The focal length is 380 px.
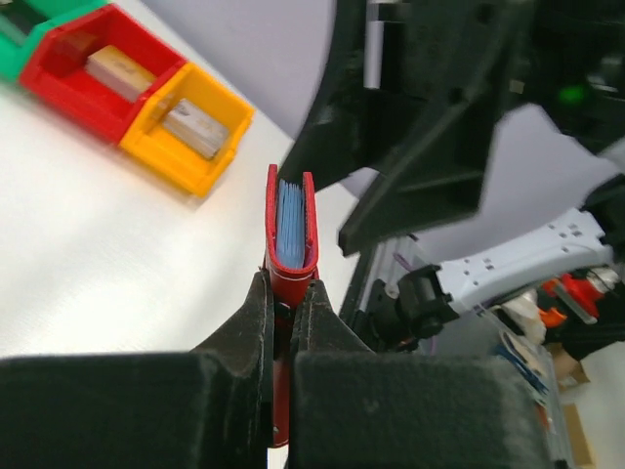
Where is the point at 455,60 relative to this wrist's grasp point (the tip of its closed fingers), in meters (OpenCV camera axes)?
(0.068, -0.097, 0.017)

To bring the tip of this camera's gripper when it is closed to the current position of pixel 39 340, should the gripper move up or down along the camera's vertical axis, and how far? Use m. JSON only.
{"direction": "down", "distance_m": 0.070}

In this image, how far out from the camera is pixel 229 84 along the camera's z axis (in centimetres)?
75.5

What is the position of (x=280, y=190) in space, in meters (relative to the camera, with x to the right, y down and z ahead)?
(-0.014, -0.020, 0.159)

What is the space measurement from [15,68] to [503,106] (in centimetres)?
51.2

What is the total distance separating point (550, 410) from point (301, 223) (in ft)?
2.946

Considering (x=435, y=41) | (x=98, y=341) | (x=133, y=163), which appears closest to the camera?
(x=435, y=41)

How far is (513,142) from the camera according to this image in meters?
0.697

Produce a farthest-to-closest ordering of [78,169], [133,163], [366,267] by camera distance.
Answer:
1. [366,267]
2. [133,163]
3. [78,169]

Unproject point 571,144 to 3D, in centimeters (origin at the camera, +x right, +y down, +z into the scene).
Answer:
(45.9, -17.0, 67.6)

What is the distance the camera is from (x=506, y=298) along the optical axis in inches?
33.05

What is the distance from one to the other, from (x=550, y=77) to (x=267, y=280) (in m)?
0.208

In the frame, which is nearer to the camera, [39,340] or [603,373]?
[39,340]

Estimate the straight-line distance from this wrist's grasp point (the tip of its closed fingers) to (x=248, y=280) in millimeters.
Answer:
378

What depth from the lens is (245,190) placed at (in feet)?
2.002

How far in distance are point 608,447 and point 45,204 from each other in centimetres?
275.3

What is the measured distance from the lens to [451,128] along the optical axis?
0.588 feet

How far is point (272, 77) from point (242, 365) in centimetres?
76.6

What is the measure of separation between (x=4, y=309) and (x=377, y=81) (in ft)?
1.181

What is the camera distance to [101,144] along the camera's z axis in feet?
1.593

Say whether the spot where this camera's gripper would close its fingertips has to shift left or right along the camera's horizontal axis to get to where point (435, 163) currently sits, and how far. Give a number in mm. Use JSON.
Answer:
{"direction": "right", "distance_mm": 64}

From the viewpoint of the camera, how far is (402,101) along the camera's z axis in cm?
21.7

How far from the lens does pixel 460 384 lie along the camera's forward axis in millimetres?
32

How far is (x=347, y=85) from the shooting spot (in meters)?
0.215

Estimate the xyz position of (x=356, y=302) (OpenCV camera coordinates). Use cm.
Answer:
(6.9, 10.4, 63.1)

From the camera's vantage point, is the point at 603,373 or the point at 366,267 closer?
the point at 366,267

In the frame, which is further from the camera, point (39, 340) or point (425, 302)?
point (425, 302)
